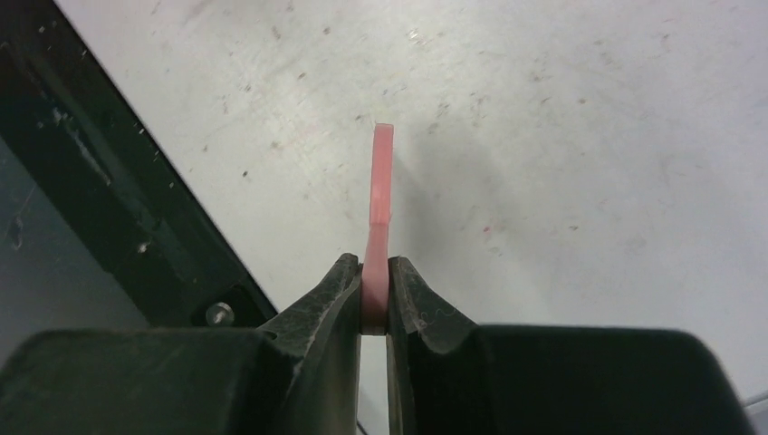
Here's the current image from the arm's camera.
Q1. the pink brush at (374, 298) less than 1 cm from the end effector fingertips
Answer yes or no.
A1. No

